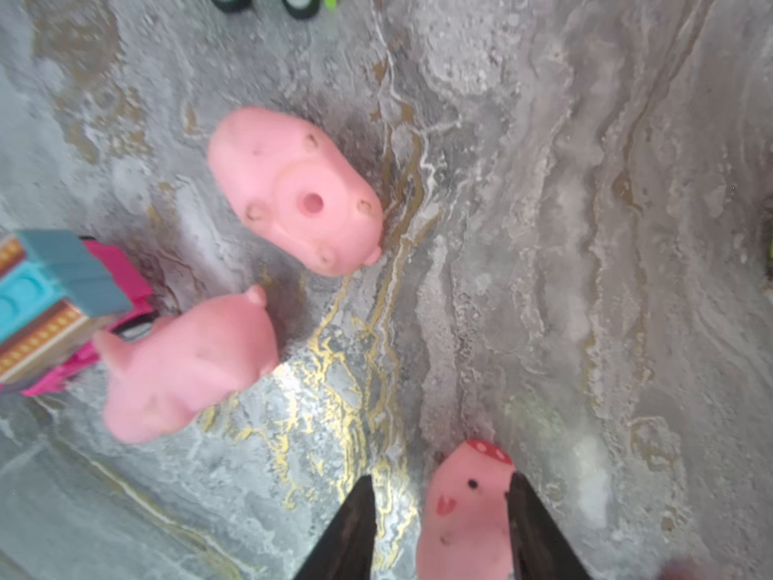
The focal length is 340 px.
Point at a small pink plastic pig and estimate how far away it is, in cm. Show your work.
Position in the image: (291, 185)
Edges: (252, 230), (342, 154)
Size in the image = √((342 − 252)² + (230 − 154)²) = 118 px
Real size ≈ 3.0 cm
Distance from the camera = focal length × real size ÷ size in the image = 340 × 3.0 ÷ 118 = 8.6 cm
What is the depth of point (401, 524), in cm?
12.5
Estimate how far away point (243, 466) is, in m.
0.121
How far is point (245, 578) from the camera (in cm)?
12.4
